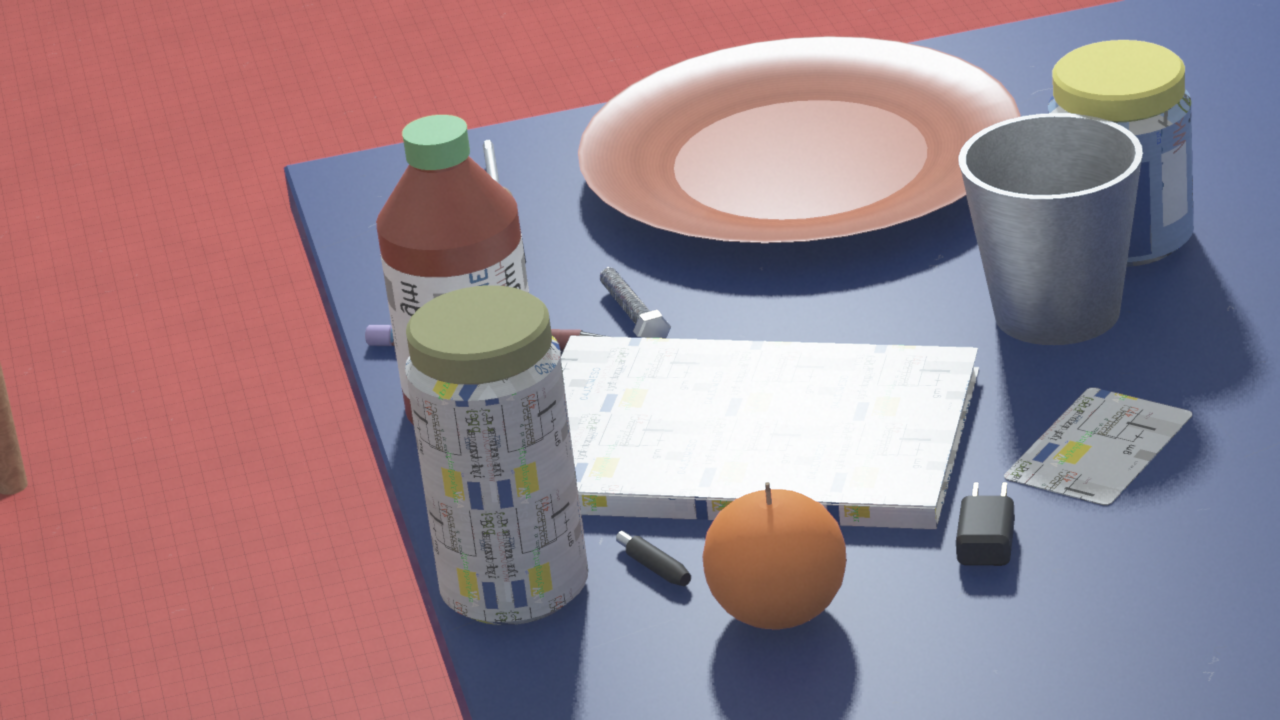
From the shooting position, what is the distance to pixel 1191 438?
1580 mm

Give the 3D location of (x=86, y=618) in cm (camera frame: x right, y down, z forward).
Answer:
(-48.0, 22.4, 300.2)

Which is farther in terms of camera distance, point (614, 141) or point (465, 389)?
point (614, 141)

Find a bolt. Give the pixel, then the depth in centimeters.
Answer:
(634, 307), 171.0 centimeters

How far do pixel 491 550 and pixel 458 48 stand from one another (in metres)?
2.484

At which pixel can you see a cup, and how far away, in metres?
(1053, 239), 1.622 metres

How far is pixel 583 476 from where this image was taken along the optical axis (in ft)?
5.187

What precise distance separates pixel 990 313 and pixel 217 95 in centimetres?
229.2

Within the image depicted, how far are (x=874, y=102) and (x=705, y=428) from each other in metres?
0.347

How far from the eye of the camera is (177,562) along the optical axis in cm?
306.4

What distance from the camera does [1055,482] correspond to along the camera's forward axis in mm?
1558

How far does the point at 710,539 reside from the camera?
4.822 ft

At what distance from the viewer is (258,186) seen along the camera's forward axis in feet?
12.057

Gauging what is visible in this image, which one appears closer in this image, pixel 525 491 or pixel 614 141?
pixel 525 491

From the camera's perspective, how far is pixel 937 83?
188.6 centimetres

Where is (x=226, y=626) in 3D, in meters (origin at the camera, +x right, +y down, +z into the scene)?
(-0.355, 0.229, 2.970)

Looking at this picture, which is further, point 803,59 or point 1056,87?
point 803,59

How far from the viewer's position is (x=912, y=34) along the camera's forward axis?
3.835 m

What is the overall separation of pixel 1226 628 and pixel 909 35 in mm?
2429
